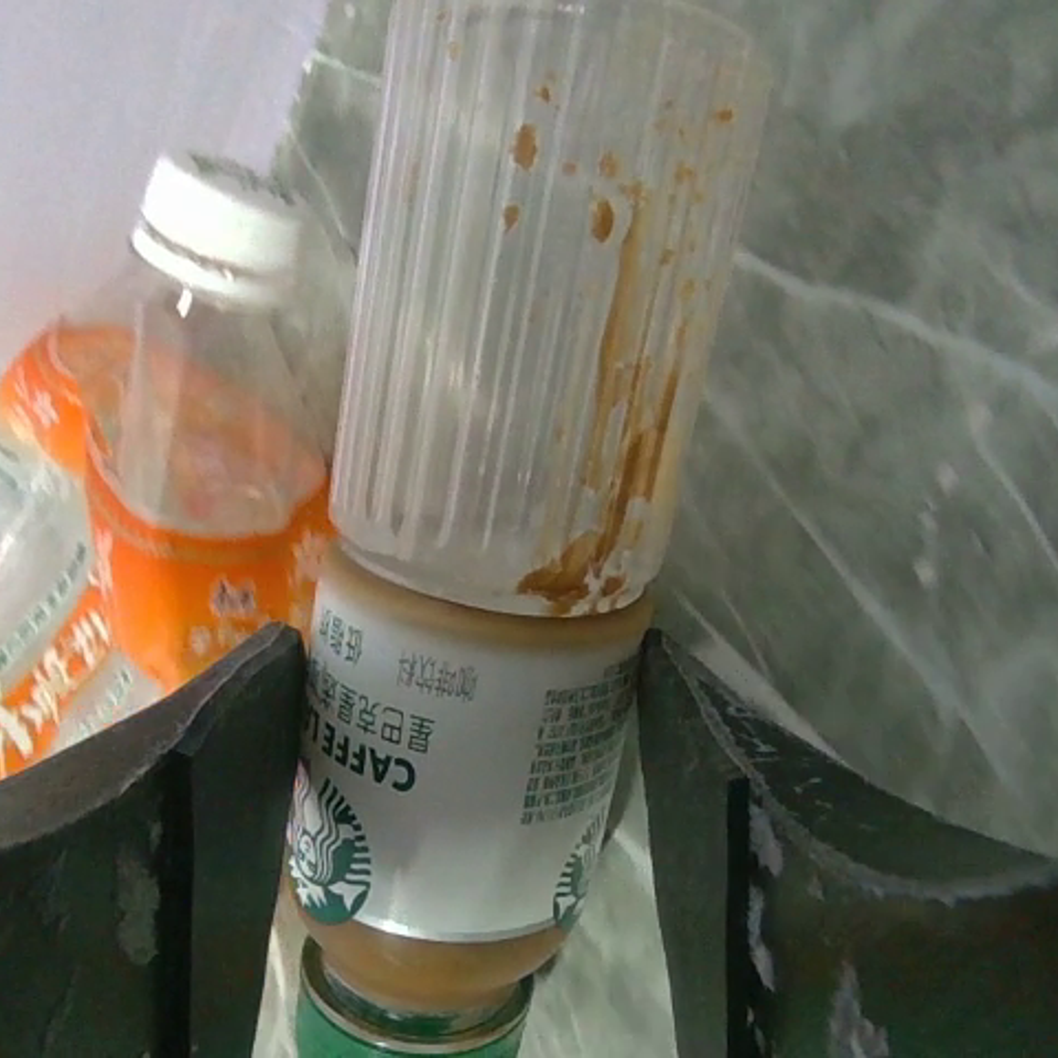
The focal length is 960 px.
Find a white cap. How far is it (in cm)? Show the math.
Pixel: (217, 210)
Opposite edges: (141, 205), (297, 244)
Apparent size = sqrt((297 - 141)**2 + (244 - 205)**2) = 161 px
Actual size ~ 2.9 cm
Distance from the camera = focal length * actual size / apparent size = 960 * 2.9 / 161 = 17.3 cm
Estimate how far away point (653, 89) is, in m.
0.10
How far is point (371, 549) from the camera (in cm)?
12.3
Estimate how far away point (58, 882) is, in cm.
6.6
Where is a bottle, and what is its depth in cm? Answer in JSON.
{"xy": [574, 115], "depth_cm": 10.4}
